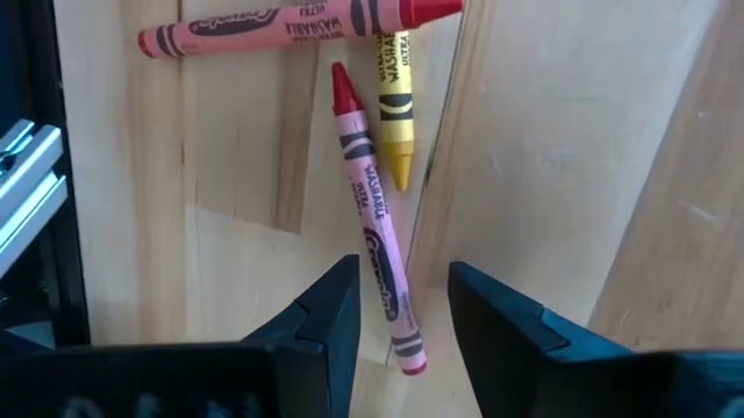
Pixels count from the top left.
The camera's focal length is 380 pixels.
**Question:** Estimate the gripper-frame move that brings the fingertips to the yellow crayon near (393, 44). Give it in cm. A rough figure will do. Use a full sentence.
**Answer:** The displacement from the fingertips to the yellow crayon near (393, 44) in the end-effector frame is 1 centimeter to the left, 6 centimeters up and 1 centimeter back.

